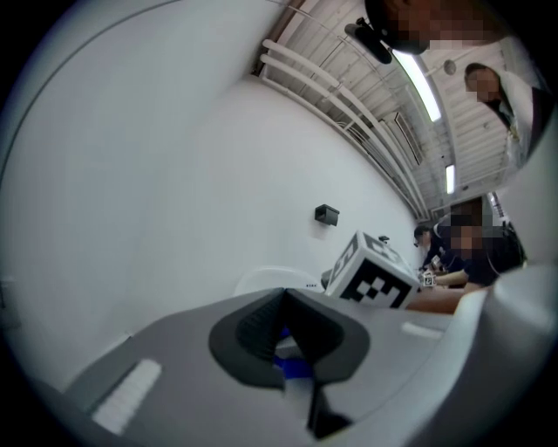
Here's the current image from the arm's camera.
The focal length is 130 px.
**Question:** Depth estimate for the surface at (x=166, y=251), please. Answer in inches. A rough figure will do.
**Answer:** 20

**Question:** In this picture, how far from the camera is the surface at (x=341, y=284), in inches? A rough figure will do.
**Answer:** 4

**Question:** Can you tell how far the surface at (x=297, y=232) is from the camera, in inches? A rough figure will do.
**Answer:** 34

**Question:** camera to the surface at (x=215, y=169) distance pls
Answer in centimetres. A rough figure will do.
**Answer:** 68

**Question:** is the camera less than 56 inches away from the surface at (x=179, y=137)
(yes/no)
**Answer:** Yes.

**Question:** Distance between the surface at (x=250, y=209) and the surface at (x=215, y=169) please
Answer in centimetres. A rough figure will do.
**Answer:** 31

